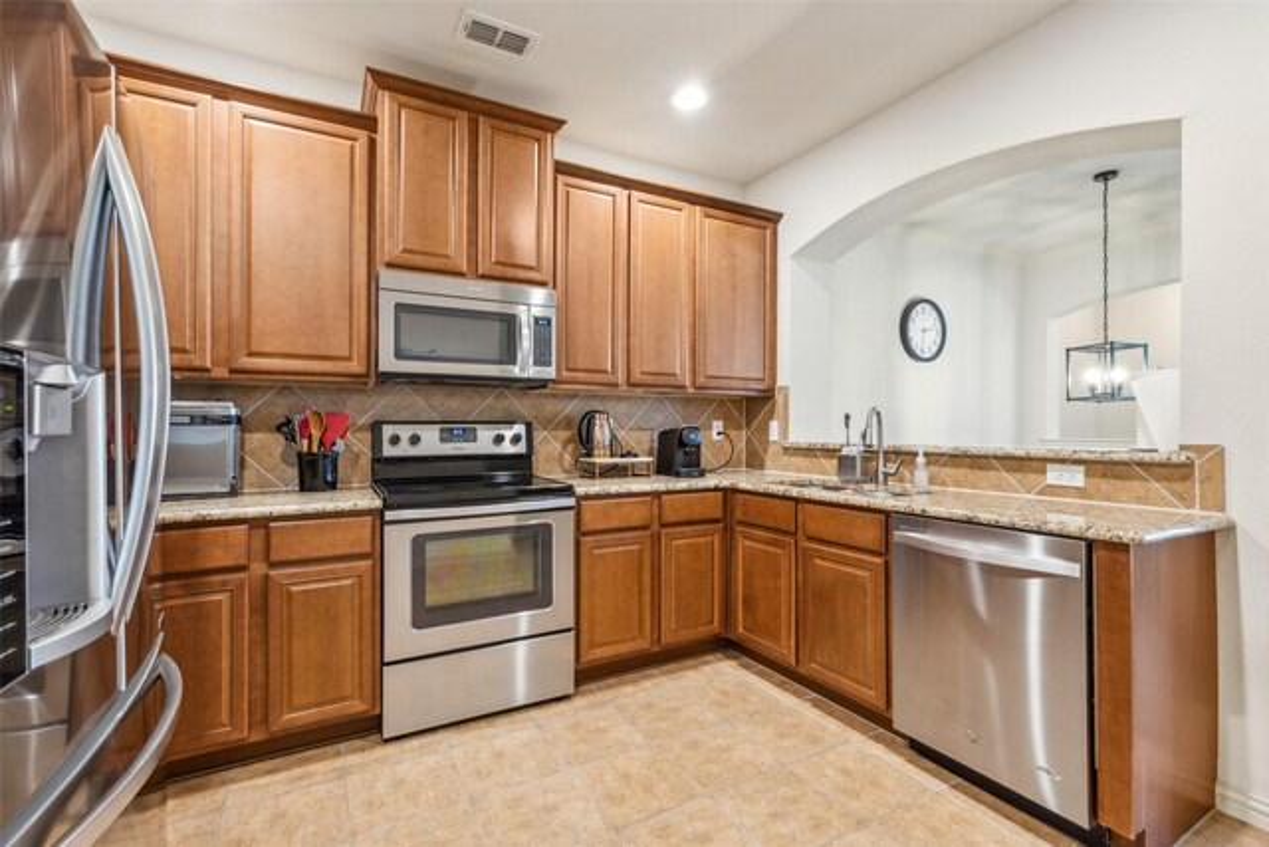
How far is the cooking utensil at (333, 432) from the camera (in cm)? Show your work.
Edges: (335, 411), (335, 451)
Physical size ≈ 16.5 cm
Size in pixels = 451 - 411 = 40 px
Focal length ≈ 610 px
Depth = focal length × physical size / size in pixels = 610 × 16.5 / 40 = 251.6 cm
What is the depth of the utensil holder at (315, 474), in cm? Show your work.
Edges: (297, 471), (338, 471)
Physical size ≈ 16.8 cm
Size in pixels = 338 - 297 = 41 px
Depth = focal length × physical size / size in pixels = 610 × 16.8 / 41 = 250.0 cm
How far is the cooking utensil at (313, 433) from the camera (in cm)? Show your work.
Edges: (314, 409), (315, 452)
Physical size ≈ 17.8 cm
Size in pixels = √((315 - 314)² + (452 - 409)²) = 43 px
Depth = focal length × physical size / size in pixels = 610 × 17.8 / 43 = 252.5 cm
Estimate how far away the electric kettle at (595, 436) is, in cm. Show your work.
Edges: (597, 409), (597, 458)
Physical size ≈ 25.6 cm
Size in pixels = 458 - 409 = 49 px
Depth = focal length × physical size / size in pixels = 610 × 25.6 / 49 = 318.7 cm
